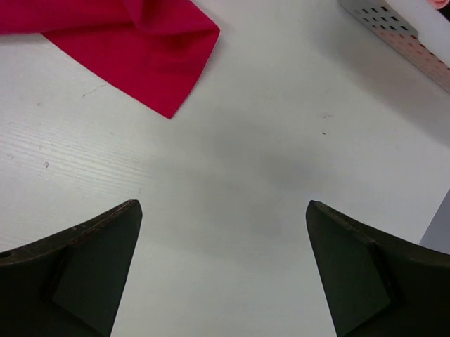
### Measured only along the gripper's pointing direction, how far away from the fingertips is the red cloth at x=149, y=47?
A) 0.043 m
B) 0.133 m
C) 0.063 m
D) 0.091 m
B

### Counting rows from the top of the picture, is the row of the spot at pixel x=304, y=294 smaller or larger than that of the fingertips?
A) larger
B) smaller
A

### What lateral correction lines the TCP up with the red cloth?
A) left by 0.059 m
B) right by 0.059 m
A

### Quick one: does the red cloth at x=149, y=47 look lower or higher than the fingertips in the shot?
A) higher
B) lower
A

